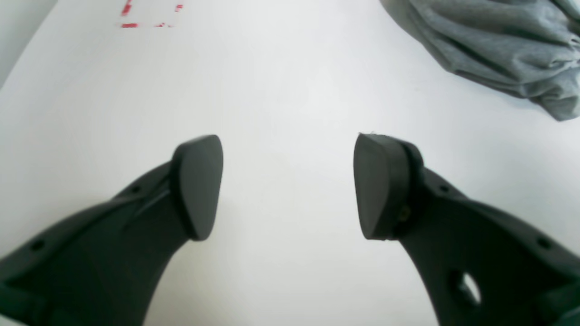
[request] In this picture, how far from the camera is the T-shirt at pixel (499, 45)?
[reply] Maybe 205 mm.
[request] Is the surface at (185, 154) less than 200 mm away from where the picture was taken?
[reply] Yes.
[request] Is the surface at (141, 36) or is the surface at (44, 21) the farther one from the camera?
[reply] It would be the surface at (44, 21).
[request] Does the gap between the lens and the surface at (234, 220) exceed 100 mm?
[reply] Yes.
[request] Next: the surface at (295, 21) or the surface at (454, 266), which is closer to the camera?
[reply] the surface at (454, 266)
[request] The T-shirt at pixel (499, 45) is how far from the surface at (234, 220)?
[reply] Estimated: 264 mm.
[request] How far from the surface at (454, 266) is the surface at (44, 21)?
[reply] The distance is about 563 mm.
